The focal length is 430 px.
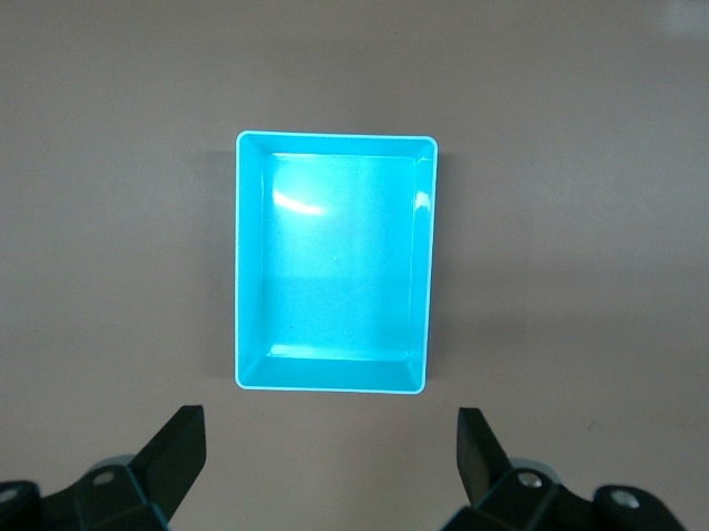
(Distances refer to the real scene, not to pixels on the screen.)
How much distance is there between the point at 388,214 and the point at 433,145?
0.14 m

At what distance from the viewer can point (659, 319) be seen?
2.104ft

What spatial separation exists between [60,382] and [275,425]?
0.33 meters

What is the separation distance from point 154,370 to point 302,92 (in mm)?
464

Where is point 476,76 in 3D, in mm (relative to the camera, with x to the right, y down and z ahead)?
(167, -273, 601)

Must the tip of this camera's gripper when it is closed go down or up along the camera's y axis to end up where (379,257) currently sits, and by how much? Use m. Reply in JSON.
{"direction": "up", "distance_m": 0.081}

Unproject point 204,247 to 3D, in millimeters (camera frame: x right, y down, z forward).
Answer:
(-224, -34, 624)

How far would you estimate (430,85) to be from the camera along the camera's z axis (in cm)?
60.2

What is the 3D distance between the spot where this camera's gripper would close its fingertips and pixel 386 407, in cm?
51.3

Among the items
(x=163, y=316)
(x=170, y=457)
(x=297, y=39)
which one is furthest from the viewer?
(x=163, y=316)

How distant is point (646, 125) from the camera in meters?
0.61

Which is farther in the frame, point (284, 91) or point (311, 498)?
point (311, 498)

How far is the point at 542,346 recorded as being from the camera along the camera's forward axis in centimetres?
64.5

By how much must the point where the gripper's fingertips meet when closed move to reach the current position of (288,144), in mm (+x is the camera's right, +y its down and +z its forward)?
(-80, -226, 392)

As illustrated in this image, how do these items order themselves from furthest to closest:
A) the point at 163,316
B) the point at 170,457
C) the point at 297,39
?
the point at 163,316, the point at 297,39, the point at 170,457

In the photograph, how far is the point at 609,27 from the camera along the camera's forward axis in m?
0.60

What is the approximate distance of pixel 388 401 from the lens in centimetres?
65.2

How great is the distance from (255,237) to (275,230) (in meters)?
0.04

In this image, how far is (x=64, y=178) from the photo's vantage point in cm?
61.1

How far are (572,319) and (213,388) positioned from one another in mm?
551

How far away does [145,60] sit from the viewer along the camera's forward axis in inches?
23.42

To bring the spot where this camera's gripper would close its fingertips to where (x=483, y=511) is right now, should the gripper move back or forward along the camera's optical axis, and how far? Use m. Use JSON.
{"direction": "back", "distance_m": 0.071}

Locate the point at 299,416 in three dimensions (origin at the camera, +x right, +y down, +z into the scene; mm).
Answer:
(-89, 223, 653)

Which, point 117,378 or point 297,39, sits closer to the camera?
point 297,39

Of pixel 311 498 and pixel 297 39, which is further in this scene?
pixel 311 498

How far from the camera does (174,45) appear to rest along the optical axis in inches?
23.35

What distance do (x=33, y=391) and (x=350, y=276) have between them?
511mm
